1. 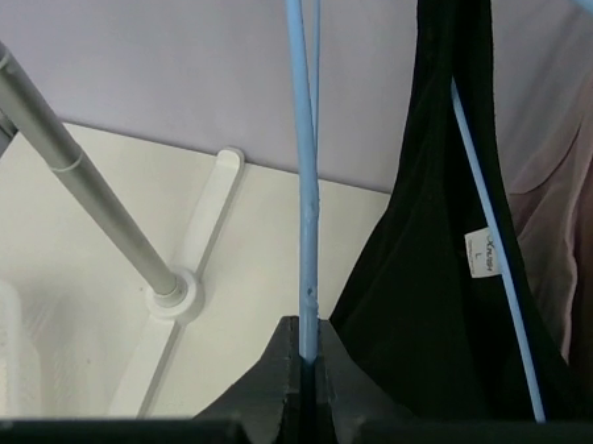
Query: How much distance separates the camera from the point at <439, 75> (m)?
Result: 0.243 m
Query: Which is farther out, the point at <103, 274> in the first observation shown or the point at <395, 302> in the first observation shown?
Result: the point at <103, 274> in the first observation shown
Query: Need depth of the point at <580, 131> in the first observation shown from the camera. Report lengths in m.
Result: 0.272 m
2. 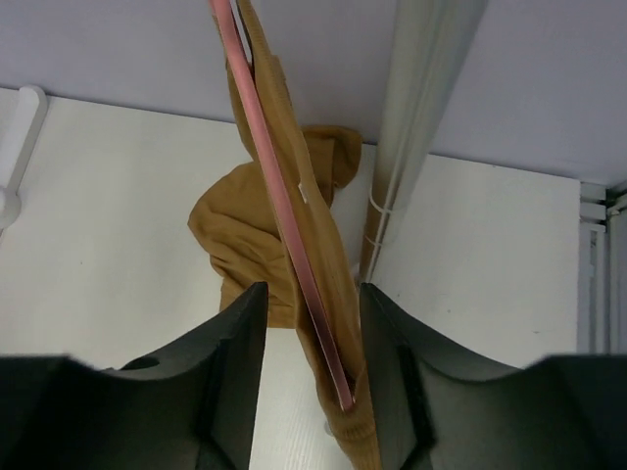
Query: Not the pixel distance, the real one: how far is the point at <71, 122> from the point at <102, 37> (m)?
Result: 0.194 m
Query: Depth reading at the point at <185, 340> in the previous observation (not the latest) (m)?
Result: 0.529 m
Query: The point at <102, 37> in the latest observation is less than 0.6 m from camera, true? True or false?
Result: true
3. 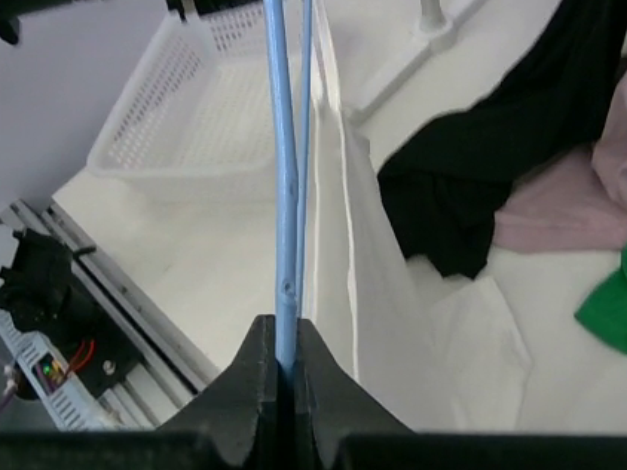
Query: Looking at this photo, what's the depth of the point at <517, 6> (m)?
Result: 0.803 m
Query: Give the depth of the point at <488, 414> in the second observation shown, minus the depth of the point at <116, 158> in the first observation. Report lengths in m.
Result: -0.615 m
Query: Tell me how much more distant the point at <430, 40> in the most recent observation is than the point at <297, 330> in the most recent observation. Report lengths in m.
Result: 0.650 m
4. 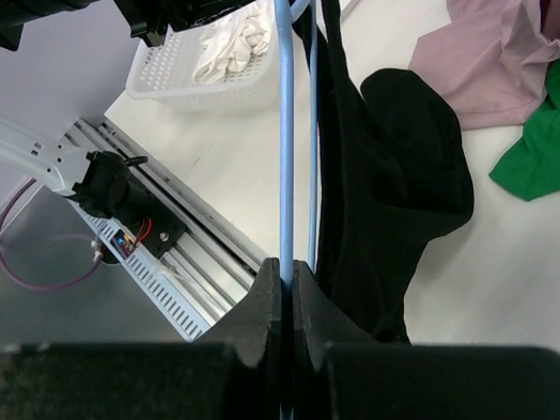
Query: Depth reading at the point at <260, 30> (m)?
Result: 0.724 m
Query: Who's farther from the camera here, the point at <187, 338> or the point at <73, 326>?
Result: the point at <73, 326>
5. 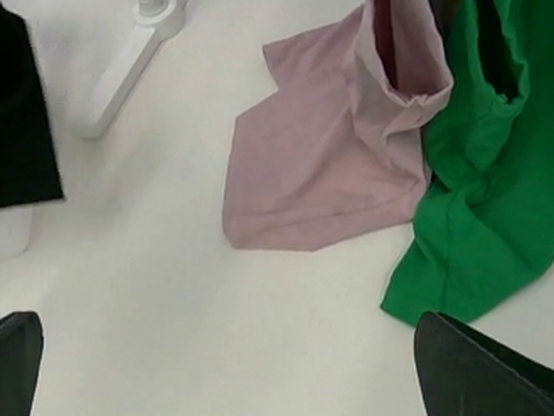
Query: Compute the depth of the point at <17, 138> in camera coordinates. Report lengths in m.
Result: 0.460 m
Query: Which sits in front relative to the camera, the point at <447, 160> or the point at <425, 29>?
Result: the point at <425, 29>
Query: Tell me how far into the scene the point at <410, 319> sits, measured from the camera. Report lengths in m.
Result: 0.506 m
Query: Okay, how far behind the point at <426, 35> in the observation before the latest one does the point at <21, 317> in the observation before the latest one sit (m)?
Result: 0.101 m
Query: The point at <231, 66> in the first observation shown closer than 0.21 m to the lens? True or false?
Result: false
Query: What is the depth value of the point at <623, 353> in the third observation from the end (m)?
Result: 0.495 m
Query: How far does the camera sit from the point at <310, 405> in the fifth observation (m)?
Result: 0.495 m
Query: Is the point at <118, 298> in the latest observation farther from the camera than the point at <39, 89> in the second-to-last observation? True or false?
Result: false
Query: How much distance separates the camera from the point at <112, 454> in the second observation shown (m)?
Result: 0.041 m
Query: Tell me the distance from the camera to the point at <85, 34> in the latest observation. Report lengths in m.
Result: 0.812 m
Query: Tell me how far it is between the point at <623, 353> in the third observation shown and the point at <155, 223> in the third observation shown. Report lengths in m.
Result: 0.554 m
